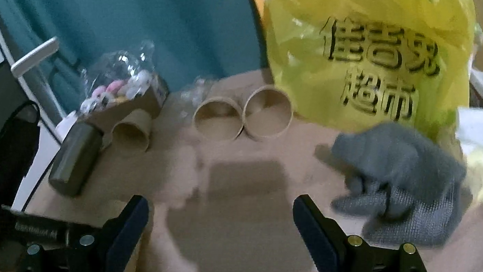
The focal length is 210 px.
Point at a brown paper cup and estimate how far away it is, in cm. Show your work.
Location: (268, 108)
Opposite edges: (260, 87), (273, 137)
Span in pixels = sqrt((273 - 260)**2 + (137 - 87)**2) = 52 px
True span ~ 7.1 cm
Distance = focal length * true span / span in pixels = 210 * 7.1 / 52 = 28.7 cm
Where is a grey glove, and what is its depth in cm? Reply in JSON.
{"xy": [390, 199], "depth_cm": 13.0}
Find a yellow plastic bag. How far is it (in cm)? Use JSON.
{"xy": [367, 46], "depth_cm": 19.3}
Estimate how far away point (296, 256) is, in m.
0.160
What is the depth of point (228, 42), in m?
0.439
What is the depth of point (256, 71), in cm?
48.0
